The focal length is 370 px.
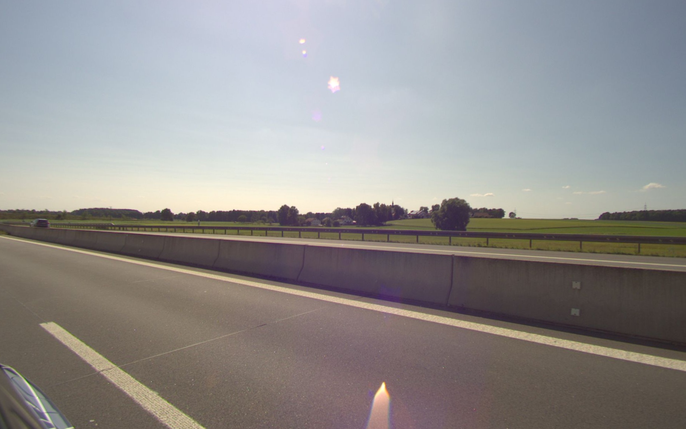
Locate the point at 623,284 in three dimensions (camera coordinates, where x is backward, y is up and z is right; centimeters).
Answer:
(-476, -85, 349)

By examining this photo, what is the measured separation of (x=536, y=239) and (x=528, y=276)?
13638mm

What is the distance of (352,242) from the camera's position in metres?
23.1

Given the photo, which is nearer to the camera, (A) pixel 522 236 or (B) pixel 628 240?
(B) pixel 628 240

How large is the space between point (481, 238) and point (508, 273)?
14143 millimetres

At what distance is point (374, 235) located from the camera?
23249 millimetres

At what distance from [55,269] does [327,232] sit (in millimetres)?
16745

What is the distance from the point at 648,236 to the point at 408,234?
10.6 m

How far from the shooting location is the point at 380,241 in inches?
934

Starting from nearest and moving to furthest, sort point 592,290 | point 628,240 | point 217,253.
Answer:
point 592,290, point 217,253, point 628,240

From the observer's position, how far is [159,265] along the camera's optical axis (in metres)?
11.6

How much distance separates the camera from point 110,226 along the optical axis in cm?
5296

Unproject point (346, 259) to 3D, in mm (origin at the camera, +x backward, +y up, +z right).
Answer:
(-7557, -876, 75)

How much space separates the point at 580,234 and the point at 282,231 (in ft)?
63.6

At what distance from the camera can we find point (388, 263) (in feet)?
22.7

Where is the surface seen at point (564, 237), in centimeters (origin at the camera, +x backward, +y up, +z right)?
(-1681, -100, 977)

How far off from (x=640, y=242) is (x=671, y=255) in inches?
39.6

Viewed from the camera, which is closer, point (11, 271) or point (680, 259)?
point (11, 271)

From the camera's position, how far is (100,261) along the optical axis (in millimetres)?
12662

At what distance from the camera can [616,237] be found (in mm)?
15635

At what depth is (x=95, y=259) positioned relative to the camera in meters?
13.3

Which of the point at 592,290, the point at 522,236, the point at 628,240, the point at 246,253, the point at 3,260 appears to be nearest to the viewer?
the point at 592,290

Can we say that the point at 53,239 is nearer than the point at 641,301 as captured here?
No
